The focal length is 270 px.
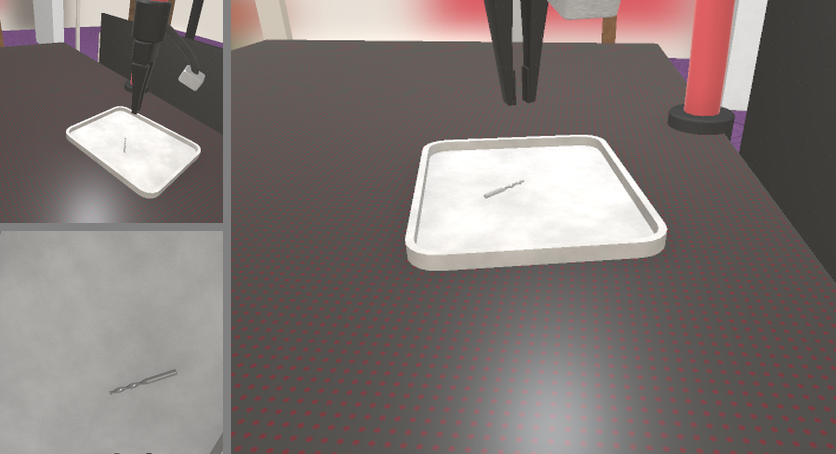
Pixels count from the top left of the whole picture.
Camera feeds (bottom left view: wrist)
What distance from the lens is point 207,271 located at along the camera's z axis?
0.581 ft

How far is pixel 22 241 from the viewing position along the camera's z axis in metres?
0.173

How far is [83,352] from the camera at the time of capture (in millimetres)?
200

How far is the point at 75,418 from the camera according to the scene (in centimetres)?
22.2

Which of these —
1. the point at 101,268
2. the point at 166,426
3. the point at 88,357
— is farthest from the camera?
the point at 166,426

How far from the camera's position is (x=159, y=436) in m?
0.228

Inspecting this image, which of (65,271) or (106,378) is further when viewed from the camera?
(106,378)

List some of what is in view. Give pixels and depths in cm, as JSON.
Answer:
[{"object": "tray", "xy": [112, 335], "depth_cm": 19.5}]

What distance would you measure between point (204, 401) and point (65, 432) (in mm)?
119

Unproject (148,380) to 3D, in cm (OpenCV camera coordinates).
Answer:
(2.9, 2.9, 20.3)

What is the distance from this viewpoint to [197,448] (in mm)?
232

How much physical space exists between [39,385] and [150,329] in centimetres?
9.8

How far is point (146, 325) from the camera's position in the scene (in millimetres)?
192

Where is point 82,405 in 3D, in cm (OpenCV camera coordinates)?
(-2.3, 5.2, 21.8)

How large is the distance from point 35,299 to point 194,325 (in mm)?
114

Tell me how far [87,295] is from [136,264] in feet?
0.130

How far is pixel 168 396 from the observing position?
21.3 centimetres

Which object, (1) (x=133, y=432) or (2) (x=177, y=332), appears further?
(1) (x=133, y=432)
